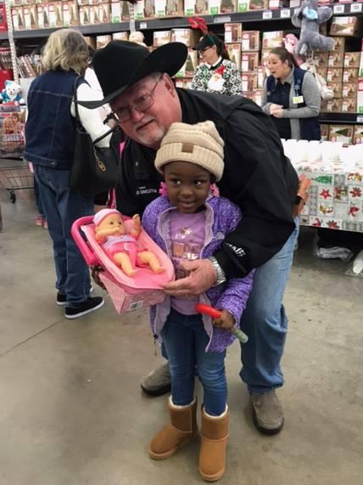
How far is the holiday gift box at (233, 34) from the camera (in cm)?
441.0
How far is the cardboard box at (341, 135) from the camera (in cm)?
423.4
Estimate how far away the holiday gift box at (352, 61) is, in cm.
398.6
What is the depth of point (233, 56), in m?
4.45
